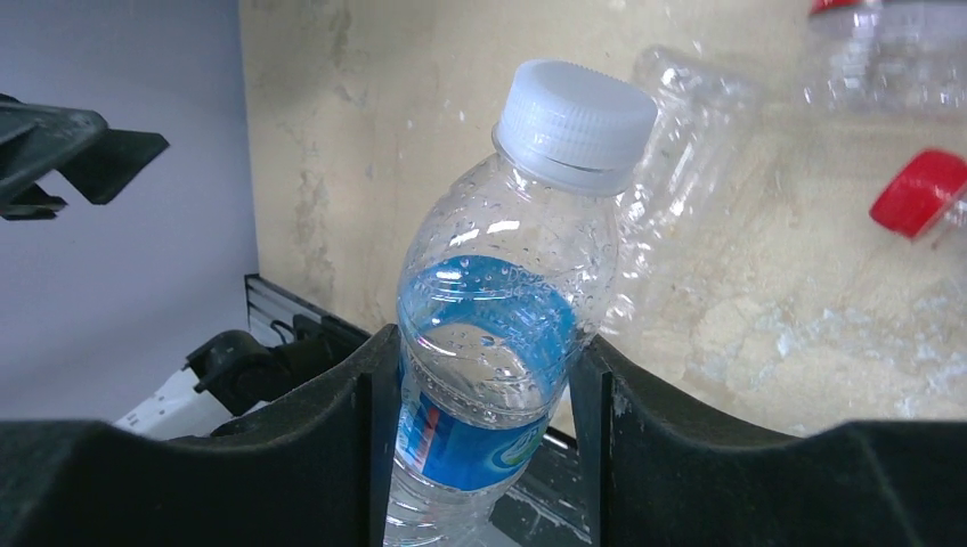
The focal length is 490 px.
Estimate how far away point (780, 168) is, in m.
0.241
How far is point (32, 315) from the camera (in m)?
0.625
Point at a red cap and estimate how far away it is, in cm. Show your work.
Location: (928, 187)
Opposite edges: (900, 172), (942, 212)
Span in the image = √((942 − 900)² + (212 − 172)²) = 58 px
Actual span ≈ 1.9 cm
Depth = focal length × actual span / span in the image = 490 × 1.9 / 58 = 16.1 cm
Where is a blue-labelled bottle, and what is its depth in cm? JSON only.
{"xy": [512, 256], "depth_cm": 11.5}
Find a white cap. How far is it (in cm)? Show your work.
Location: (573, 131)
Opposite edges: (507, 103), (642, 153)
Span in the image = √((642 − 507)² + (153 − 103)²) = 144 px
Actual span ≈ 2.9 cm
Depth = focal length × actual span / span in the image = 490 × 2.9 / 144 = 9.9 cm
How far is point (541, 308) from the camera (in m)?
0.117
